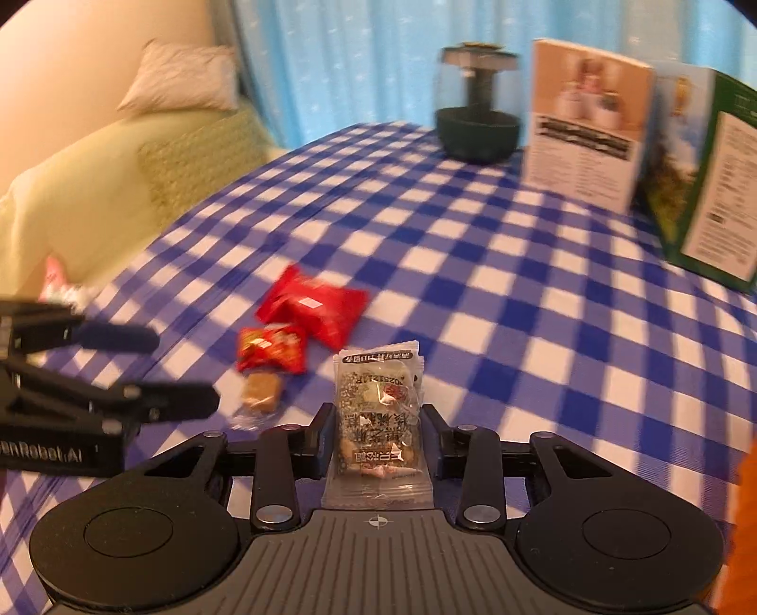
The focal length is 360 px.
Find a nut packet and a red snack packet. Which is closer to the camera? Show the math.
Nut packet: pixel (377, 468), depth ≈ 12.6 cm
Red snack packet: pixel (327, 310), depth ≈ 21.9 cm
Comparison: 12.6 < 21.9
Closer: nut packet
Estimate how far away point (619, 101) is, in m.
0.246
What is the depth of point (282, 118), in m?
1.137
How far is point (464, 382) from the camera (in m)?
0.198
